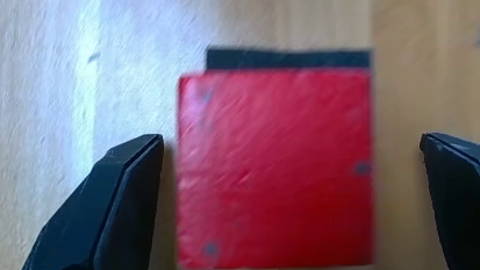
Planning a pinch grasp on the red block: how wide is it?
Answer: Around 1.5 inches.
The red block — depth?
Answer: Around 3.7 inches.
